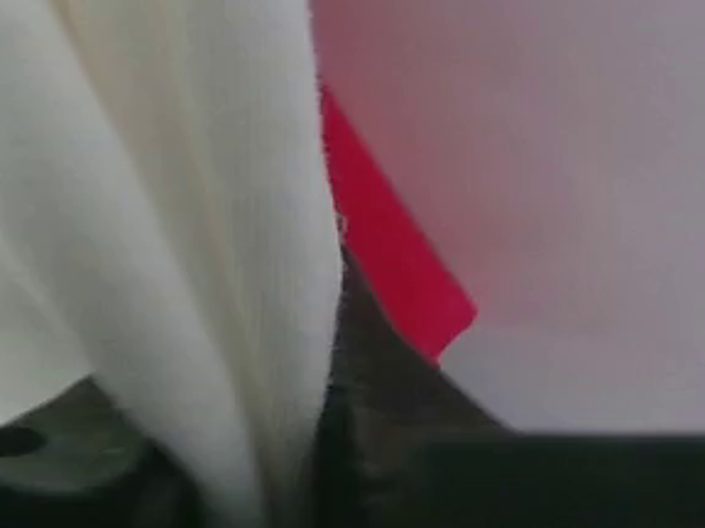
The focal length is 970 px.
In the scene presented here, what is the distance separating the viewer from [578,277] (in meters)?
0.21

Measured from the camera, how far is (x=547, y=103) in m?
0.18

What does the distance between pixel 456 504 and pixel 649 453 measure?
0.033 feet

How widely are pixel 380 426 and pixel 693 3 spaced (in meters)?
0.09

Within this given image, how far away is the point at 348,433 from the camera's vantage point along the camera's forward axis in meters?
0.08

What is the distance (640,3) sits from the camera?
0.15 meters

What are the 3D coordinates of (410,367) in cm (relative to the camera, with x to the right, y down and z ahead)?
(0.6, 1.0, 9.7)

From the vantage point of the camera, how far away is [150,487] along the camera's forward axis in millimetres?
82

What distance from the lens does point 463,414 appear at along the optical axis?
0.283 feet

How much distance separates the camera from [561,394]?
0.841ft

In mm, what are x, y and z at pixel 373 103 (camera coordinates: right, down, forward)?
(5, -37, 217)

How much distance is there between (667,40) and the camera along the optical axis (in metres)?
0.15

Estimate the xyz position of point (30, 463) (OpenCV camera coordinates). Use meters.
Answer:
(-0.023, 0.014, 0.070)

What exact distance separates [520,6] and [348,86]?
0.06 m

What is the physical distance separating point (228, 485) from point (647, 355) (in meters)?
0.15

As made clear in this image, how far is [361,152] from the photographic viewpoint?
0.23m
